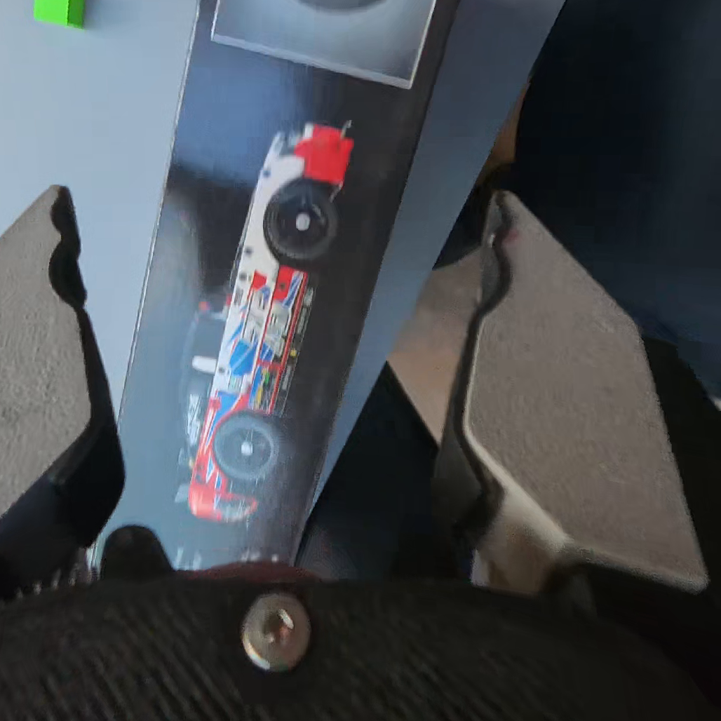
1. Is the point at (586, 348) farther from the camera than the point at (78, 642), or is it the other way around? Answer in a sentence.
The farther one is the point at (586, 348).
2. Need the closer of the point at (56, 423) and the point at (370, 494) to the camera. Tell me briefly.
The point at (56, 423), by the look of it.
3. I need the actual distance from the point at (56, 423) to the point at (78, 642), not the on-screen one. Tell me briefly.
~2.8 cm
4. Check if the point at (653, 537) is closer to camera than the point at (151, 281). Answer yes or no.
yes
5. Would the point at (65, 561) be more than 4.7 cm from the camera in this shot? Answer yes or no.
yes
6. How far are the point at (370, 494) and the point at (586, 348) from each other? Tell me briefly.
approx 39.2 cm
